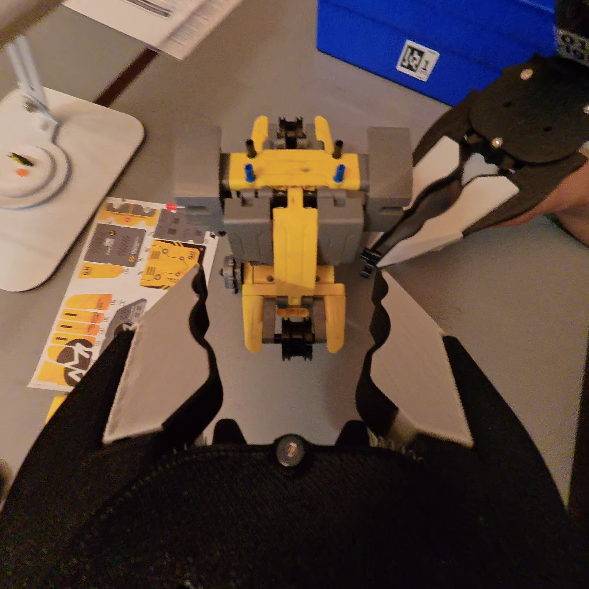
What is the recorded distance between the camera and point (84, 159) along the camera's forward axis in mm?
270

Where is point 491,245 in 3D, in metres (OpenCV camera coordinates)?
(0.215, -0.053, 0.270)

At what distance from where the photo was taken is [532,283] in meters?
0.260

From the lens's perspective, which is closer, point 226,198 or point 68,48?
point 226,198

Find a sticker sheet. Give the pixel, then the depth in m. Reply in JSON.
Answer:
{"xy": [121, 286], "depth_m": 0.238}

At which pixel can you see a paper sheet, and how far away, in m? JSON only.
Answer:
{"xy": [159, 19], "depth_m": 0.338}

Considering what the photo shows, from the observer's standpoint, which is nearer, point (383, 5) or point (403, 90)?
point (383, 5)

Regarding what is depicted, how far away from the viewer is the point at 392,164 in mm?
130

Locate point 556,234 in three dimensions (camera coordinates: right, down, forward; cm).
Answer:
(29.4, -6.7, 27.8)

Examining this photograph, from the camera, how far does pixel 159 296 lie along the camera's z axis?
23.7cm

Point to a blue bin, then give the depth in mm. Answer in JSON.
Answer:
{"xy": [446, 41], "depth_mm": 268}

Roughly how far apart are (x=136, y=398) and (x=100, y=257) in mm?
242

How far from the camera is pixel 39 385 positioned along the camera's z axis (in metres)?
0.211

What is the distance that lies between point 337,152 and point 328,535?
148 mm

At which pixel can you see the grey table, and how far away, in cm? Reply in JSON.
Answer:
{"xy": [478, 318], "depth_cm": 24.7}

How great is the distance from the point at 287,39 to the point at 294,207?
1.225 ft

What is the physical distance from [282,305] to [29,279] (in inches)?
9.95

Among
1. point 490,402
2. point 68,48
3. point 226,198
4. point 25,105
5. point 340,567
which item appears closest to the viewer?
point 340,567

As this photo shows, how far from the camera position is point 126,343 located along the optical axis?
0.083 m

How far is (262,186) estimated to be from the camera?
5.16 inches

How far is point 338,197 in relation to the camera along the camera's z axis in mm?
132
